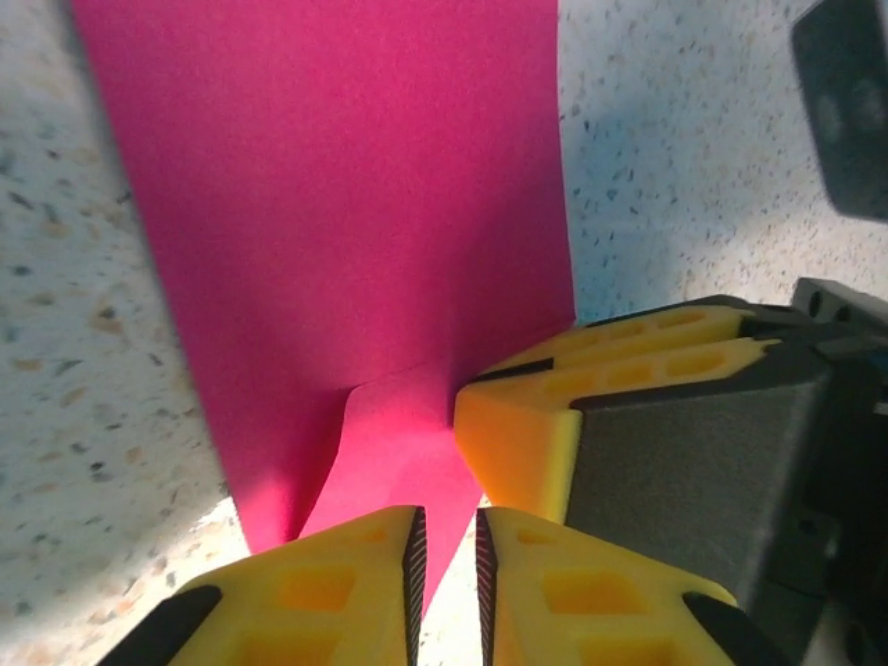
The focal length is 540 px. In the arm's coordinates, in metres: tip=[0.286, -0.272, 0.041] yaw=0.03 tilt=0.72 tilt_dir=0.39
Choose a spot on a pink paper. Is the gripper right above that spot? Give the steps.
Pink paper: at (343, 163)
Where the gripper would land: (361, 465)
Offset right in the picture: about -0.001 m
Offset up in the picture: about 0.062 m
Picture right, in the arm's axes = (cos(yaw), sin(yaw)) = (cos(0.03), sin(0.03)) = (1.000, 0.030)
Picture up, in the arm's axes = (-sin(yaw), cos(yaw)) = (-0.030, 1.000)
Move = offset right * picture right + offset up * picture up = -0.001 * (1.000, 0.030) + 0.062 * (-0.030, 1.000) = (-0.003, 0.062) m
Target = tip + move = (0.286, -0.272) + (-0.003, 0.062) = (0.283, -0.210) m
Distance to move = sqrt((-0.003)^2 + 0.062^2) = 0.062 m
Lined up (within 0.02 m)? 0.062 >= 0.02, so no
